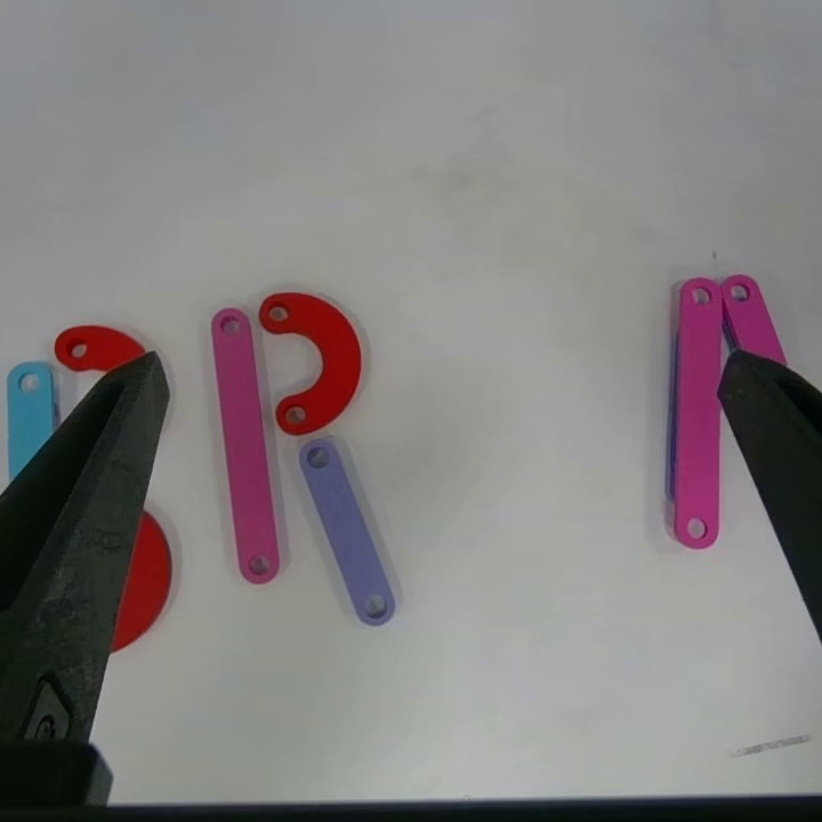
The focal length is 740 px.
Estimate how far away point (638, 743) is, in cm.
32.0
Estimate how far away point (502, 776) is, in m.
0.32
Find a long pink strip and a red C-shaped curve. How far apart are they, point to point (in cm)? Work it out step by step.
Long pink strip: at (698, 344), depth ≈ 35.3 cm
Red C-shaped curve: at (301, 315), depth ≈ 35.7 cm
Gap across the image ≈ 19.1 cm
Depth gap = 35.7 − 35.3 = 0.4 cm
Straight-line distance = √(gap across the image² + depth gap²) = √(19.1² + 0.4²) = 19.1 cm
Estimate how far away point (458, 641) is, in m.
0.33
